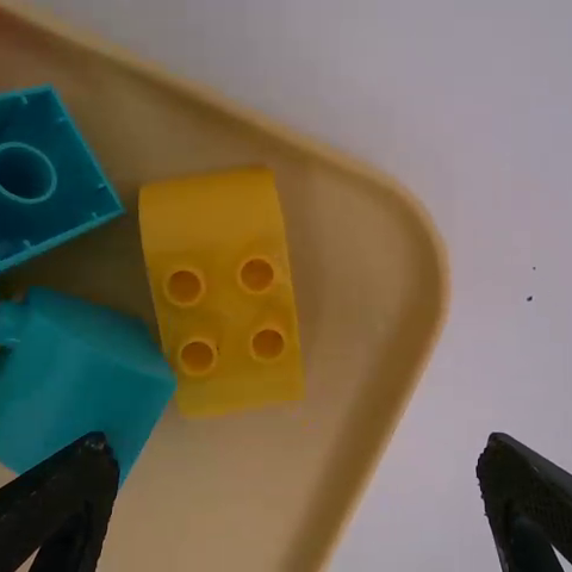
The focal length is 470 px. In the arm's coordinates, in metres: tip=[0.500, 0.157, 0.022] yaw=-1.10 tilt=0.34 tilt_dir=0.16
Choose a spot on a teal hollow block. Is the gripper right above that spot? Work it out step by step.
Teal hollow block: at (2, 179)
Going straight down, the gripper lands at: (280, 393)
Gap right in the picture ≈ -0.060 m
Gap up in the picture ≈ 0.058 m
Picture right, in the arm's axes = (cos(yaw), sin(yaw)) = (cos(-1.10), sin(-1.10)) = (0.454, -0.891)
Picture up, in the arm's axes = (-sin(yaw), cos(yaw)) = (0.891, 0.454)
Move = gap right × picture right + gap up × picture up = -0.060 × (0.454, -0.891) + 0.058 × (0.891, 0.454) = (0.024, 0.080) m
Goal = tip + move = (0.500, 0.157) + (0.024, 0.080) = (0.524, 0.237) m
Length of the move = √(0.024² + 0.080²) = 0.084 m
Lined up (within 0.02 m)? 0.084 ≥ 0.02, so no
